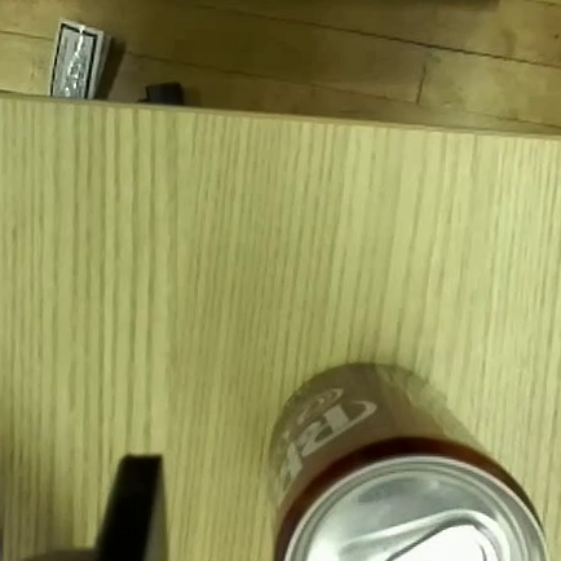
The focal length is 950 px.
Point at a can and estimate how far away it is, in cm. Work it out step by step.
Location: (409, 535)
Opposite edges: (275, 545), (533, 510)
Apparent size = √((533 - 275)² + (545 - 510)²) = 260 px
Actual size ≈ 5.1 cm
Distance from the camera = focal length × actual size / apparent size = 950 × 5.1 / 260 = 18.6 cm
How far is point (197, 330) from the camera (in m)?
0.288
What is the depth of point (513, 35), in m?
0.955
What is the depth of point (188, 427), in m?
0.295
